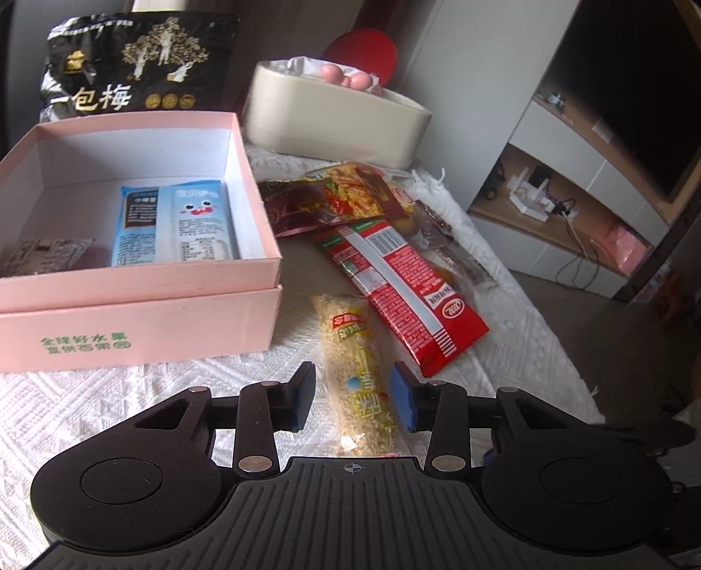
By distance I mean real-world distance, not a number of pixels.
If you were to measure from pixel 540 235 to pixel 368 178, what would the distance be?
139.9 cm

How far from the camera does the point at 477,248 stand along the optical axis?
0.36 metres

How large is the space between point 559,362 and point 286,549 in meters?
0.31

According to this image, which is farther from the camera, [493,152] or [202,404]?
[493,152]

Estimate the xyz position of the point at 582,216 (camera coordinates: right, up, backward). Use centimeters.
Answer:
(145.8, 45.7, -165.7)

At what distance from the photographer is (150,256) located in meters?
0.17

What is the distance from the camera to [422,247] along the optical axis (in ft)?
0.98

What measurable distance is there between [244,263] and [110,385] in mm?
100

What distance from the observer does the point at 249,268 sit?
5.14 inches

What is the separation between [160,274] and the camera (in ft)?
0.37

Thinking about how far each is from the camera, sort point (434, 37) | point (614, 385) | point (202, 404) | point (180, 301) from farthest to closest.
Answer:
point (614, 385)
point (434, 37)
point (180, 301)
point (202, 404)

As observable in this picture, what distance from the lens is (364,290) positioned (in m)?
0.23

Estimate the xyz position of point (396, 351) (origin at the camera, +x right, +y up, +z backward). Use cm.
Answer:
(2.9, -4.1, -21.2)

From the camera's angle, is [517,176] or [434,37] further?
[517,176]

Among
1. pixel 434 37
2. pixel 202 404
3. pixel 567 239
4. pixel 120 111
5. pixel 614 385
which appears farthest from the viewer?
pixel 567 239

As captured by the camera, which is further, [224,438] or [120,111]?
[120,111]

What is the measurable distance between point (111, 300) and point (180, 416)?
0.07m

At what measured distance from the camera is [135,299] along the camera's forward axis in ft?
0.37

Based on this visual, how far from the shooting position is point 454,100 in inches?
34.38

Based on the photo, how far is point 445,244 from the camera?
304mm

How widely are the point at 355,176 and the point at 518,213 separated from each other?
1384 millimetres

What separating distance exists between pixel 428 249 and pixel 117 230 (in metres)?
0.27

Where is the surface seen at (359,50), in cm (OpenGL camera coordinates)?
(1.7, 51.5, -57.1)
